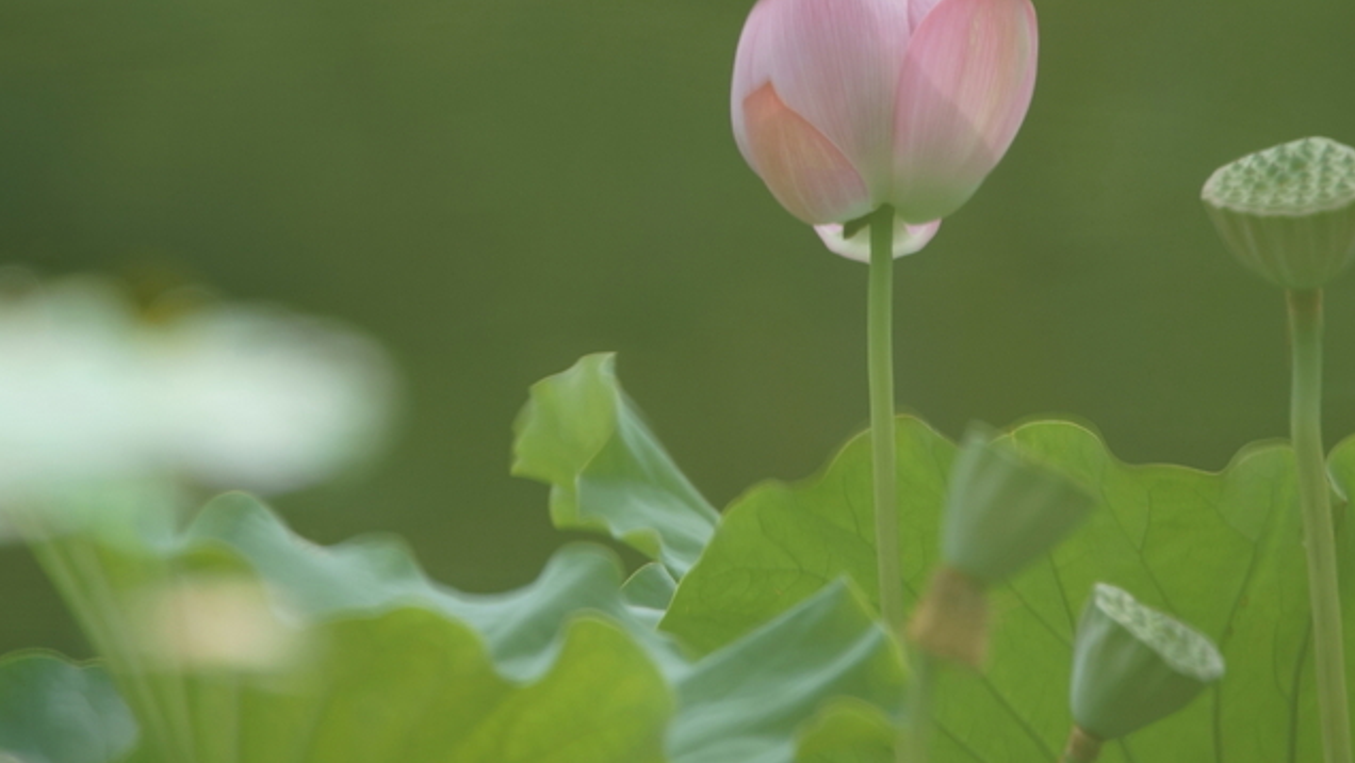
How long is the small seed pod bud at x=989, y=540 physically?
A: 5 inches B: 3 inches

B: 3 inches

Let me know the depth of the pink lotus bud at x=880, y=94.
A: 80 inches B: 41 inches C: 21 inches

B: 41 inches

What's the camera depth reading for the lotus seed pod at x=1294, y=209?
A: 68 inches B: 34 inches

B: 34 inches

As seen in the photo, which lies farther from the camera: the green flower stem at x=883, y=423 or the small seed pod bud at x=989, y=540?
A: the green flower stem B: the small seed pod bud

A: the green flower stem

